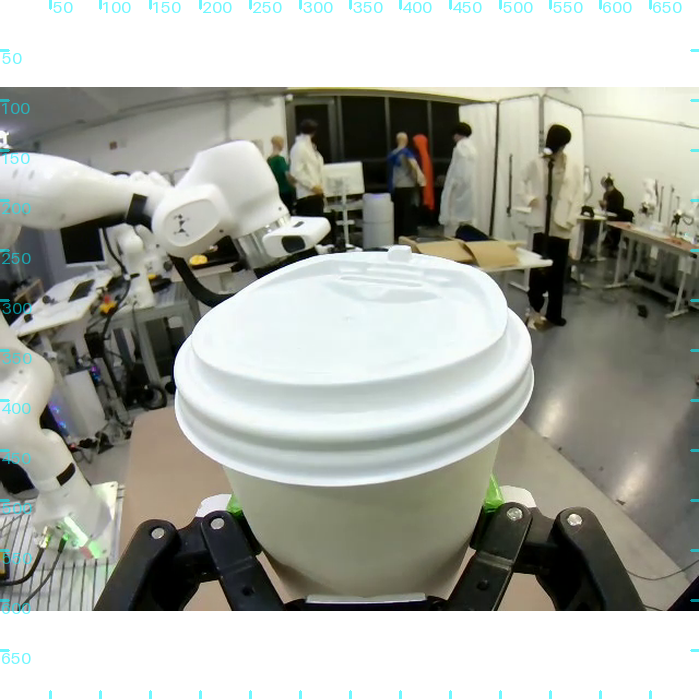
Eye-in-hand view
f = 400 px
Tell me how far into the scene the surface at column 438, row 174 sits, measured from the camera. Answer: Approximately 6.54 metres.
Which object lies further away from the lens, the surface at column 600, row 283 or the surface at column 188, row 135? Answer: Farther: the surface at column 188, row 135
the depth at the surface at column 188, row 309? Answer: Roughly 2.01 metres from the viewpoint.
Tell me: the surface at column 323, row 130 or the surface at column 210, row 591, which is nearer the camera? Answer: It's the surface at column 210, row 591.
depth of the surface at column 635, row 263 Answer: I'd say 4.28 metres.
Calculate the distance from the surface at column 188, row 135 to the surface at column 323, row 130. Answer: My estimate is 2.18 metres.
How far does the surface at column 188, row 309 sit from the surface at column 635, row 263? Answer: Somewhere around 5.34 metres.
